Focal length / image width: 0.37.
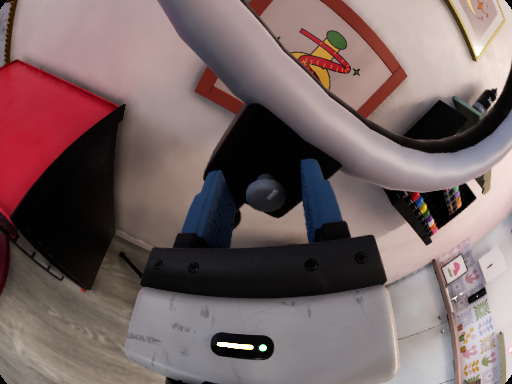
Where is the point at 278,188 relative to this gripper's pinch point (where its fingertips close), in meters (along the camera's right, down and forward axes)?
(0.007, 0.002, -0.016)

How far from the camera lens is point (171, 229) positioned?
70.4 centimetres

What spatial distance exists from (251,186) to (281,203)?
2.3 centimetres

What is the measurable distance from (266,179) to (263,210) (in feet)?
0.07

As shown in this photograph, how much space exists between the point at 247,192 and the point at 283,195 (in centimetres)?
2.3

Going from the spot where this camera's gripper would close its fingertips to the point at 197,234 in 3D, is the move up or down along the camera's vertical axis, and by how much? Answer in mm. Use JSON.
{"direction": "down", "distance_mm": 25}

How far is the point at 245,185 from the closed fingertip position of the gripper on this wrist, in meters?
0.02

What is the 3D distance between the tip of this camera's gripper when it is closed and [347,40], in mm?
325

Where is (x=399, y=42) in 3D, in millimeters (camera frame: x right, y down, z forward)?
(289, -302, 217)

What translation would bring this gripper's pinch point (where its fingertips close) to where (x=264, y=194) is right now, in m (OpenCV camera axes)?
(-0.001, 0.006, -0.015)

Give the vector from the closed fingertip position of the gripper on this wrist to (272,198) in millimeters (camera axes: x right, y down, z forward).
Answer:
(4, 8, -13)

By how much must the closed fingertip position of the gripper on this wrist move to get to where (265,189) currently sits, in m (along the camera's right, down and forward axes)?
(-0.001, 0.003, -0.017)

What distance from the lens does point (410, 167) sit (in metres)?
0.12

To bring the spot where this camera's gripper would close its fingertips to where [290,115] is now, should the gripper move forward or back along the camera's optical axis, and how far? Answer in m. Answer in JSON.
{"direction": "back", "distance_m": 0.032}

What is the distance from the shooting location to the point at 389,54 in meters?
0.23

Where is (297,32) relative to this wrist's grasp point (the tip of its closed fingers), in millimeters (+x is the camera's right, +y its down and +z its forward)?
(65, -268, 106)

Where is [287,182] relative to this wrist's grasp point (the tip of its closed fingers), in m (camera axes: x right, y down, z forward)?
(0.017, -0.003, 0.004)

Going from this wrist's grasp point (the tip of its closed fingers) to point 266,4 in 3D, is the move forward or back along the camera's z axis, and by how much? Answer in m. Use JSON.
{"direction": "forward", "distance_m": 0.072}

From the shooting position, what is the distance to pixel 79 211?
12.34 inches

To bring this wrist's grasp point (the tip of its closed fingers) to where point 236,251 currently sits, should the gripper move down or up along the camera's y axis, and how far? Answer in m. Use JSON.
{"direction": "down", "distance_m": 0.026}
